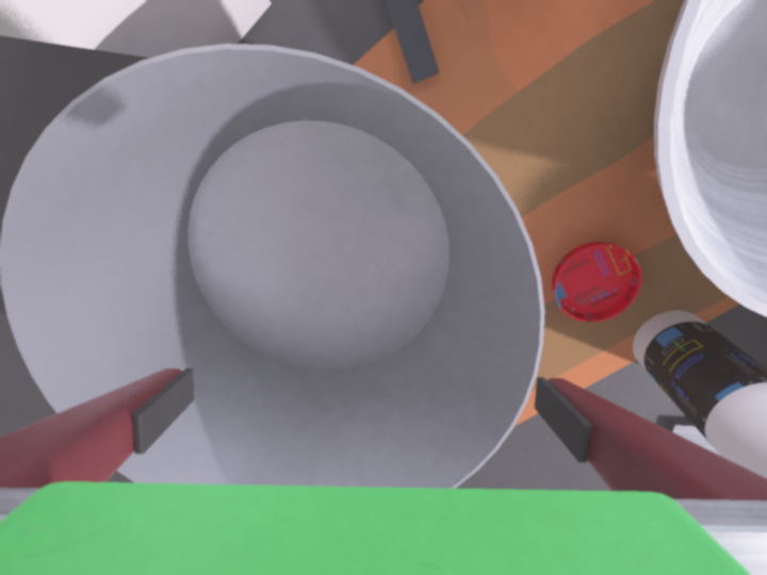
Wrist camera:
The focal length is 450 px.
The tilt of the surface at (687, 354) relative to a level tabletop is 90°.
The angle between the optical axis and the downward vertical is 23°.
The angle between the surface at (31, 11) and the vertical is 0°.
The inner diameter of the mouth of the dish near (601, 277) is 48 millimetres.
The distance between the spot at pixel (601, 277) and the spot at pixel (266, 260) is 205 millimetres.
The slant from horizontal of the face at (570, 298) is 0°.
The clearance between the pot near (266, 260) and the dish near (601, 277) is 58 millimetres.
